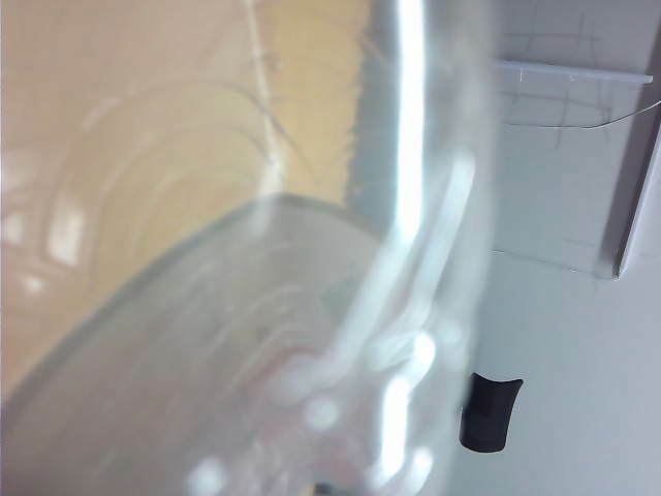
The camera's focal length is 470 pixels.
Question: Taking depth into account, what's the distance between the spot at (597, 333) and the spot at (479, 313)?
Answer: 38 cm

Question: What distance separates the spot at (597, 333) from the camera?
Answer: 161 cm

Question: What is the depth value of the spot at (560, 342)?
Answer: 165 cm

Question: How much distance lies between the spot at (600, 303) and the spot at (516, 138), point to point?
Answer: 62 cm

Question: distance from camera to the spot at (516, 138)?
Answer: 159 cm

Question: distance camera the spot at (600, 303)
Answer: 159 cm

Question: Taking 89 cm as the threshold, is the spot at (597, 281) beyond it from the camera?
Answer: yes

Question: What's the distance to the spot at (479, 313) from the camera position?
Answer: 172 cm

